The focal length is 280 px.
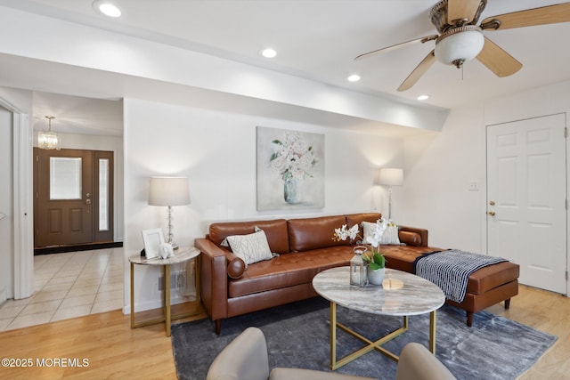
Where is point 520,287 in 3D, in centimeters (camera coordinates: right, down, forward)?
(294, 121, 344)

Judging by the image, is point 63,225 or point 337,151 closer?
point 337,151

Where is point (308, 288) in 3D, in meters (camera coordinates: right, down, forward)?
(0.23, 0.95, 2.66)

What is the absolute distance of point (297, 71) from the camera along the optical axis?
283 centimetres

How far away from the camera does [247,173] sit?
11.2 feet

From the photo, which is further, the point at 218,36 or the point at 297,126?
the point at 297,126

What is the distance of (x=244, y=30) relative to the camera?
210 centimetres

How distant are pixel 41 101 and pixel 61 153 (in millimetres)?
2192

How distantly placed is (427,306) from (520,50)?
2382 mm

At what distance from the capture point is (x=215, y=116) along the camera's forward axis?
3.20 m

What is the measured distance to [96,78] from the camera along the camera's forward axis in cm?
224

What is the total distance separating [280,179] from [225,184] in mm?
751

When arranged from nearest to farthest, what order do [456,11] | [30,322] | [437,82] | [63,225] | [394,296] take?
[456,11]
[394,296]
[30,322]
[437,82]
[63,225]

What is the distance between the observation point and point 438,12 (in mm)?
1765

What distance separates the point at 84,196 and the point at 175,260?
447cm

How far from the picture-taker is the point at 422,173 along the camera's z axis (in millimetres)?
4625

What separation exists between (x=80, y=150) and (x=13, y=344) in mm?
4366

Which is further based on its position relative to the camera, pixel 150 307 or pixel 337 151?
pixel 337 151

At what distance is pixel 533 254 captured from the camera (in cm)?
341

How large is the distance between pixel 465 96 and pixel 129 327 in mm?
4579

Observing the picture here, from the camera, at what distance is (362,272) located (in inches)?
80.7

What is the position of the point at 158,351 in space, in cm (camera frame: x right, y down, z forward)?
(-96, 122, 209)

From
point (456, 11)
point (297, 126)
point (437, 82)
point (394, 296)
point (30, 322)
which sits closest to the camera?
point (456, 11)
